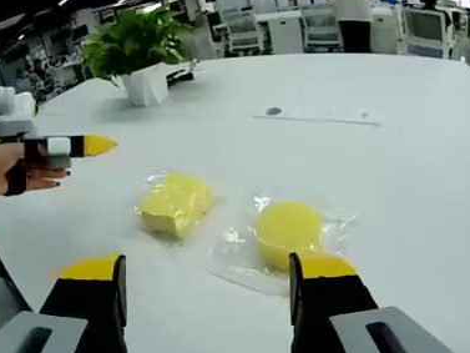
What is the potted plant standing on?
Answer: On the white table.
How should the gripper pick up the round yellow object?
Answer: Close the fingers gently around its sides, taking care that the loose plastic wrapping doesn't slip or snag.
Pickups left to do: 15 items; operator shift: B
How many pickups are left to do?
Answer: There are 15 items left to pick up.
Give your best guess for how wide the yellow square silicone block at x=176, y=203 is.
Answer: 0.091 meters
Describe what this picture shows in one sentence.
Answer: Two yellow objects in clear plastic wrapping lie on a white table in an office, with a potted plant behind them and yellow-tipped gripper fingers in front.
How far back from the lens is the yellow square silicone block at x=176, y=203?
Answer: 0.340 meters
